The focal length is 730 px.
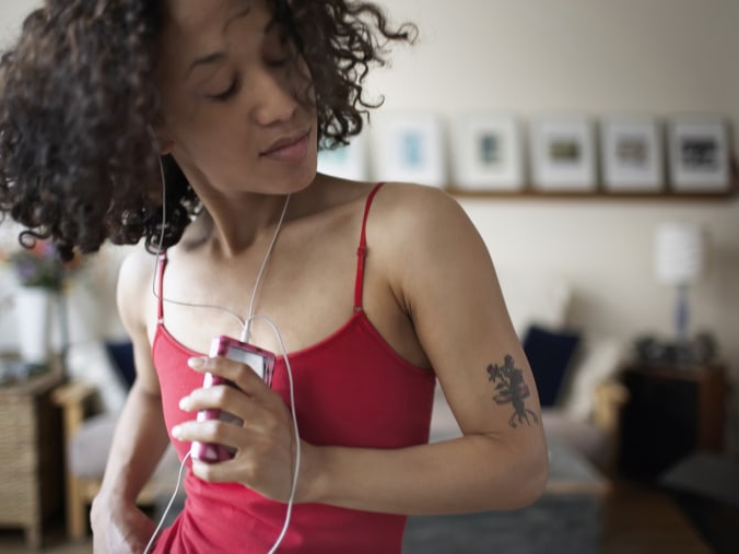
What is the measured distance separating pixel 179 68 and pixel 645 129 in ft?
12.8

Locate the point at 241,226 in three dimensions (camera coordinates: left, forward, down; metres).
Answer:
(0.16, 0.91, -0.06)

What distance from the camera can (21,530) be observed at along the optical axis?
3.20m

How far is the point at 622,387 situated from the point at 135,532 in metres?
3.10

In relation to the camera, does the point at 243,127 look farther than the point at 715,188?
No

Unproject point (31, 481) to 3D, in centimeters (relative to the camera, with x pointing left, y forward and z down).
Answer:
(140, 298, 84)

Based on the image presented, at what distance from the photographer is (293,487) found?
2.21ft

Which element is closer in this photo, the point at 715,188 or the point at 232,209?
the point at 232,209

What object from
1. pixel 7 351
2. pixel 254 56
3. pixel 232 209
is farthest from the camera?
pixel 7 351

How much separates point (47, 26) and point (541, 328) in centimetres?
323

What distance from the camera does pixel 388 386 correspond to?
0.78m

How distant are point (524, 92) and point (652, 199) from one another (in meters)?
0.95

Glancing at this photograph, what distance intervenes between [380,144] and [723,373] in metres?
2.19

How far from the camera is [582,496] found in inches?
96.6

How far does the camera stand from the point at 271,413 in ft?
2.17

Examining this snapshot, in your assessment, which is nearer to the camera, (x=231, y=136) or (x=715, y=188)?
(x=231, y=136)

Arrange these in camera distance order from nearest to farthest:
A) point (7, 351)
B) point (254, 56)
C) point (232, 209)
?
point (254, 56) → point (232, 209) → point (7, 351)

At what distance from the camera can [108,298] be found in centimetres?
393

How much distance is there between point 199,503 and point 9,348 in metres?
3.52

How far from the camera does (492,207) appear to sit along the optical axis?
13.7 ft

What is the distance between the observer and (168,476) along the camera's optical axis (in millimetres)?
2557

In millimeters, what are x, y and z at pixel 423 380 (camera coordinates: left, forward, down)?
(-60, 811, 116)

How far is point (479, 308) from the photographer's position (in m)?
0.72
